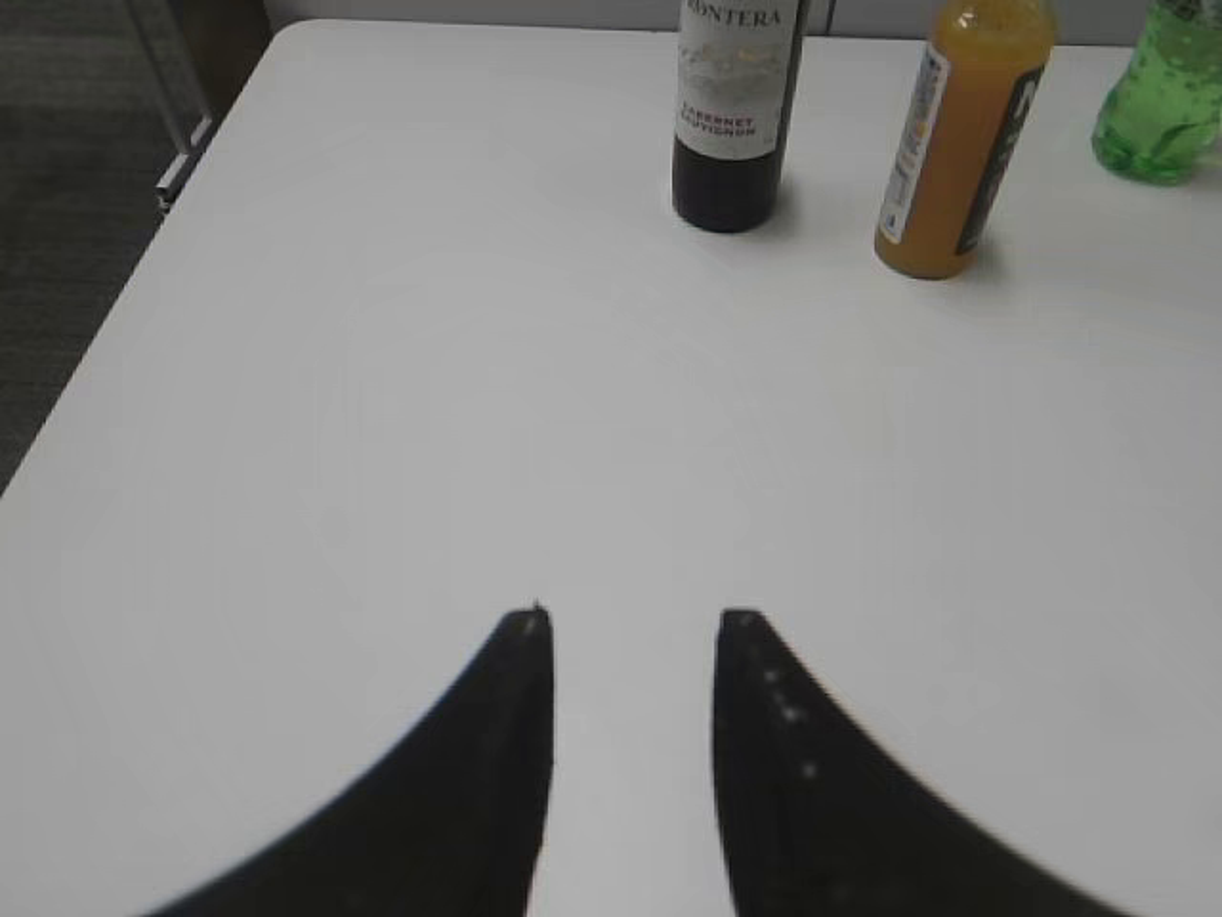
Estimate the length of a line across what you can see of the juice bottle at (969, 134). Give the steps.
Physical span ≈ 4.7 cm
Endpoints: (910, 113), (1012, 151)
Span in the image = √((1012 − 910)² + (151 − 113)²) = 109 px
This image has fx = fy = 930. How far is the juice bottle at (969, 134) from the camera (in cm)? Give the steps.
Distance = focal length × physical span ÷ span in the image = 930 × 4.7 ÷ 109 = 40.1 cm
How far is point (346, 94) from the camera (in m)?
0.60
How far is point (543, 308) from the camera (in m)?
0.47
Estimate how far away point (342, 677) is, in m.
0.34
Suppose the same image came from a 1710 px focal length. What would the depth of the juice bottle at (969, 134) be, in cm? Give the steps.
Distance = focal length × physical span ÷ span in the image = 1710 × 4.7 ÷ 109 = 73.7 cm
